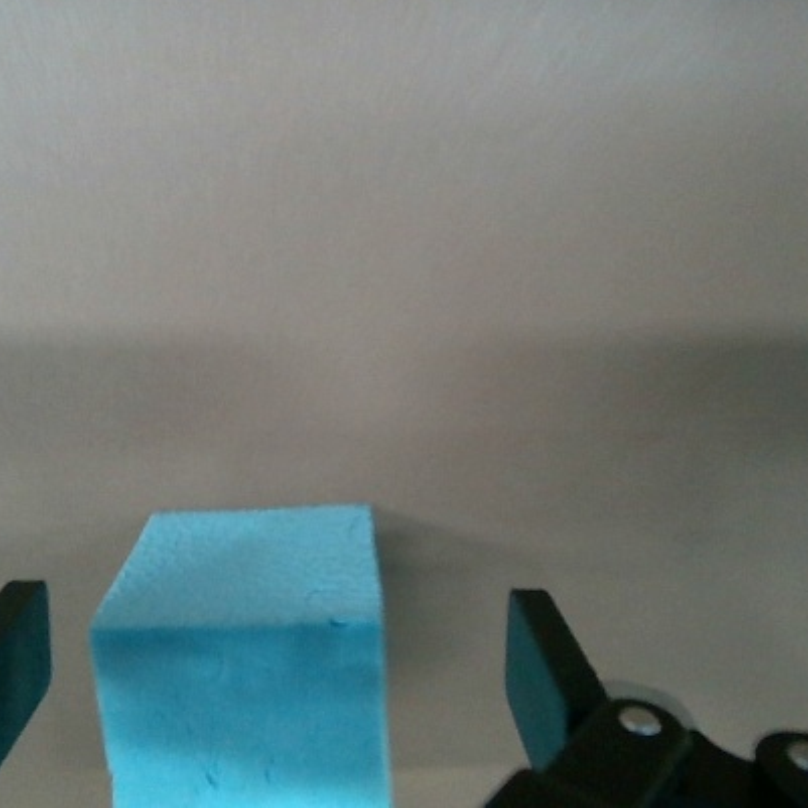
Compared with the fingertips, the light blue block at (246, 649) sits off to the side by 0.5 cm left.
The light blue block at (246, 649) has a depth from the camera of 14.9 cm.
